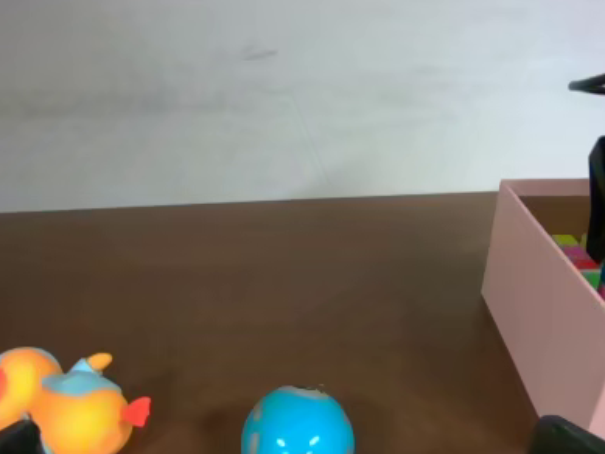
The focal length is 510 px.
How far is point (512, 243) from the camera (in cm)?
34.7
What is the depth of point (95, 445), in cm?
27.2
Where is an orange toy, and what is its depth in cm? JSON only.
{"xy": [75, 405], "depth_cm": 27.3}
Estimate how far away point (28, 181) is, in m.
0.61
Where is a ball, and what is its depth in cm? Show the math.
Pixel: (296, 429)
Endpoints: (241, 445), (353, 445)
Size in the image = 353 − 241 = 112 px
Physical size ≈ 5.6 cm
Distance = focal length × physical size / size in the image = 510 × 5.6 / 112 = 25.5 cm
